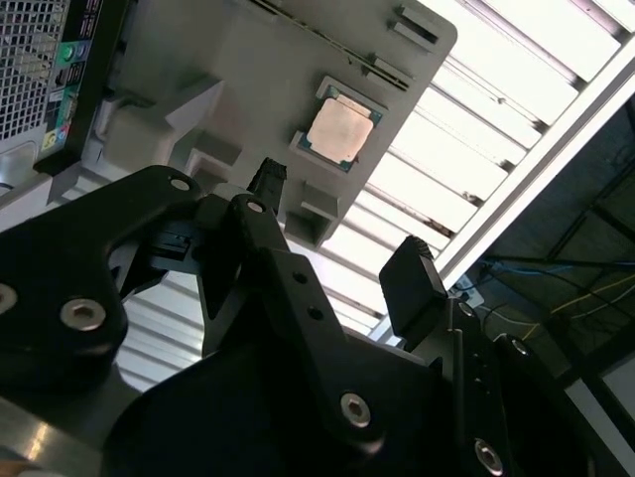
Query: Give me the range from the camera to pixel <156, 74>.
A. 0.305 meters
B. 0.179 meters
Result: A
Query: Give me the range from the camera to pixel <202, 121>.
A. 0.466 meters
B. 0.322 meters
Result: B
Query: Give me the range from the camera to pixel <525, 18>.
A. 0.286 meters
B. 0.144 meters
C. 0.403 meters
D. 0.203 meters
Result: A
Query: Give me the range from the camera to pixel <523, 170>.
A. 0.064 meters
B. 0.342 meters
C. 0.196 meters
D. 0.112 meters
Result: B
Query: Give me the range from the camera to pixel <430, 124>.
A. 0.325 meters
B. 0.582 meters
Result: A
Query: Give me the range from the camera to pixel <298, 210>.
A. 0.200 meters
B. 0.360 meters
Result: B
